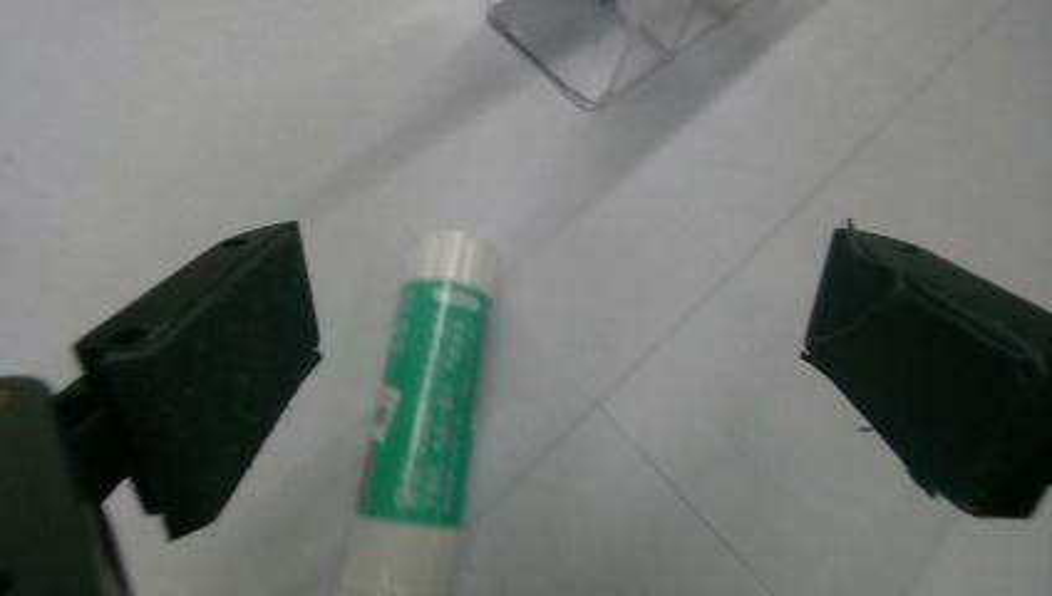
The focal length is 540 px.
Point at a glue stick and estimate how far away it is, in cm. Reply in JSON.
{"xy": [403, 545], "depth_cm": 11.3}
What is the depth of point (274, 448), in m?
0.139
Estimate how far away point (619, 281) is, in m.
0.167
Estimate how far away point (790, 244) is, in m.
0.179
